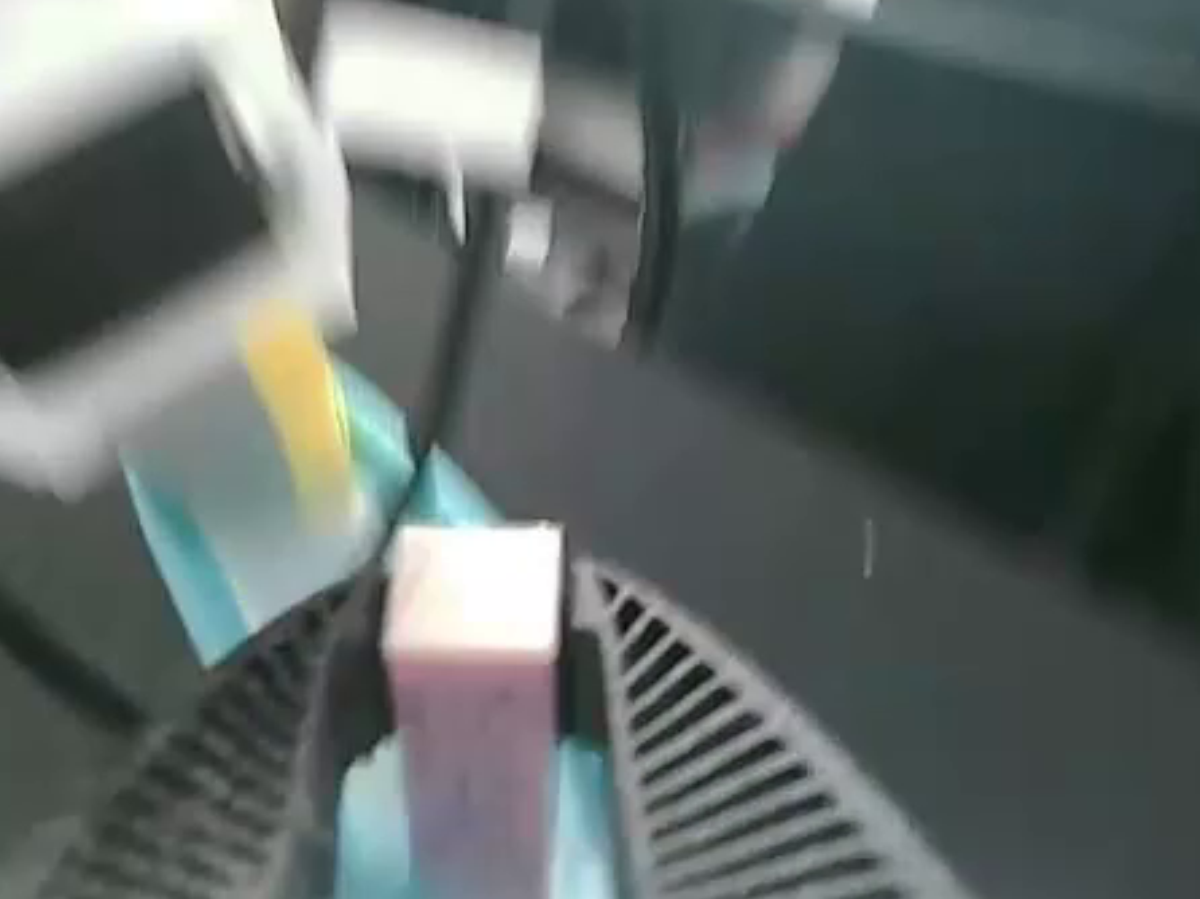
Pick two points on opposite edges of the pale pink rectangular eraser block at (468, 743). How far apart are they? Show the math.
Real size ≈ 1.6 cm
Opposite edges: (403, 741), (556, 747)
Size in the image = √((556 − 403)² + (747 − 741)²) = 153 px
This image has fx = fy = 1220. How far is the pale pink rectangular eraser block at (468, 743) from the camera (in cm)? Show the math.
Depth = focal length × real size / size in the image = 1220 × 1.6 / 153 = 12.8 cm
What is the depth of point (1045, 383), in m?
0.73
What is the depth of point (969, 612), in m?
0.46
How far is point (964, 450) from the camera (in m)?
0.77
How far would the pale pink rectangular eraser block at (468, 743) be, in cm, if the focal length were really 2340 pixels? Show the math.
Depth = focal length × real size / size in the image = 2340 × 1.6 / 153 = 24.5 cm
